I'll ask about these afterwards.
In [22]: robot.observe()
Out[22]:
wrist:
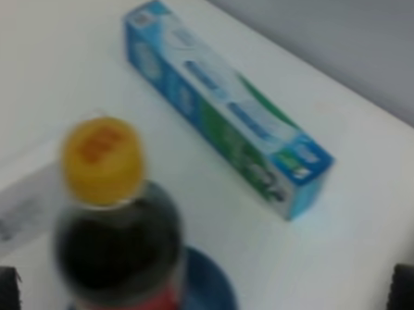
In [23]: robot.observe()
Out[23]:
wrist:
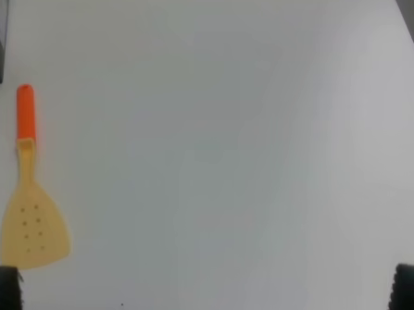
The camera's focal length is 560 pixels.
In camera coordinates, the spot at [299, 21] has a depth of 530 mm.
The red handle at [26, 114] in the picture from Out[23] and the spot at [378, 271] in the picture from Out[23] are 299 mm apart.
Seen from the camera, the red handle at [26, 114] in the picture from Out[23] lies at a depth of 462 mm.
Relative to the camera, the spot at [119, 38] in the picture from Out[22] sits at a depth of 574 mm.
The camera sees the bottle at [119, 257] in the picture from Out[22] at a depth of 222 mm.
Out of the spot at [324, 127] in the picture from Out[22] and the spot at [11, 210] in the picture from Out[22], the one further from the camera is the spot at [324, 127] in the picture from Out[22].
